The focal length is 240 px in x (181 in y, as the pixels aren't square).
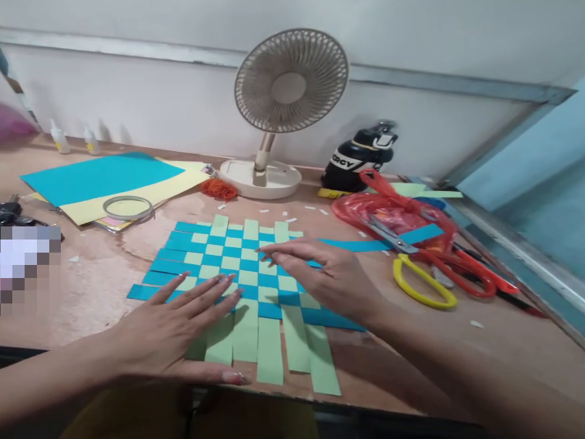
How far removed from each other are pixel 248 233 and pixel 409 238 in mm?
284

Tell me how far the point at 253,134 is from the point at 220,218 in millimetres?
336

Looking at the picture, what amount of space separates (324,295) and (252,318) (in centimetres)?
11.4

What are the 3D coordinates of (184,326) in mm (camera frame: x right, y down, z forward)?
(-102, 138, 209)

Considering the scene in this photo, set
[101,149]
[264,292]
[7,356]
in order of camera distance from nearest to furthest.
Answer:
[7,356] → [264,292] → [101,149]

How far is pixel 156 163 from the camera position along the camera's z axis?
53.4cm

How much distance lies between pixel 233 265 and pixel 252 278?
38mm

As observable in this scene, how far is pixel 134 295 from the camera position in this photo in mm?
251

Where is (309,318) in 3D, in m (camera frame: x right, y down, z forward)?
(0.019, 0.162, 0.315)

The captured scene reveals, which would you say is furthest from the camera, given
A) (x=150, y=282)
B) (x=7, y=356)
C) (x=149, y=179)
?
(x=149, y=179)

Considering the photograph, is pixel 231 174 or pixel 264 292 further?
pixel 231 174

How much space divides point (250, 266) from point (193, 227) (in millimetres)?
135

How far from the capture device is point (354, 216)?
0.529m

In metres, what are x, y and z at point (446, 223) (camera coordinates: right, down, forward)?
(0.253, 0.012, 0.536)

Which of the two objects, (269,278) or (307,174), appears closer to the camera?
(269,278)

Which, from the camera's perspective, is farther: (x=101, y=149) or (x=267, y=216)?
(x=101, y=149)

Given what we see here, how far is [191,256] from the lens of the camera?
13.25 inches

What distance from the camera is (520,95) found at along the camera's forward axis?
0.625m

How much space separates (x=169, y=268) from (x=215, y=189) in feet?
0.816

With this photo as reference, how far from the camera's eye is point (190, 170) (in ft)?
1.733

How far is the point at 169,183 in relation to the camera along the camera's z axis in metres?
0.464

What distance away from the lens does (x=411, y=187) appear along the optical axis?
0.560 m

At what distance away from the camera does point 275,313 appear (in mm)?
303
